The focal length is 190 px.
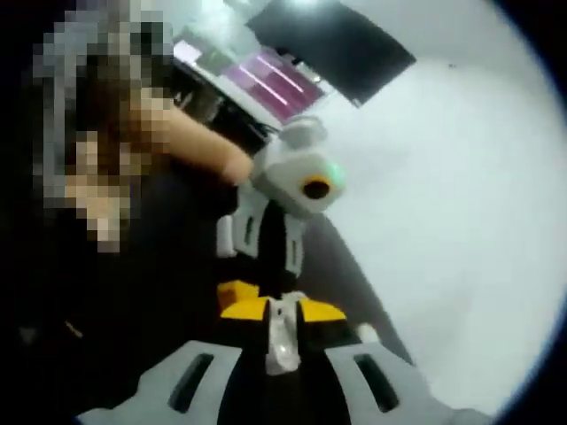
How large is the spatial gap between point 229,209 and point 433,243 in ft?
2.20

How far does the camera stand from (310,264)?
32.1 centimetres

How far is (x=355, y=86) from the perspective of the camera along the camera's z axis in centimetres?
49.8

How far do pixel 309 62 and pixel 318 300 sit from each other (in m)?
0.74

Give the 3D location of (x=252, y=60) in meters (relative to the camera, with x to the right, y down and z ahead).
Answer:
(-0.128, -0.641, 0.584)

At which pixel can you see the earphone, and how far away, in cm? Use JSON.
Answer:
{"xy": [282, 332], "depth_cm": 11.2}

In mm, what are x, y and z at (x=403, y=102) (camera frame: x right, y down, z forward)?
(738, -687, 829)

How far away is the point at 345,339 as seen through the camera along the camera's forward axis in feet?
0.20

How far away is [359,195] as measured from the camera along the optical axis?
83.1 cm

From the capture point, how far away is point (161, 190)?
16.0 cm

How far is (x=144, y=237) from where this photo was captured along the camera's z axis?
0.371 ft

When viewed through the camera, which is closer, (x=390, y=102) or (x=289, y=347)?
(x=289, y=347)

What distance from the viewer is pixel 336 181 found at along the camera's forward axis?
15.5 centimetres

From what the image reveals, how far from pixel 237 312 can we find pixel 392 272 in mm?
657

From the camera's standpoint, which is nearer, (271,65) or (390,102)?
(271,65)

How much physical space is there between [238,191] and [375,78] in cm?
64.9

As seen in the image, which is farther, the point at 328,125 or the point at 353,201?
the point at 328,125

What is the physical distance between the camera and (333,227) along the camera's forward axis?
2.578 feet
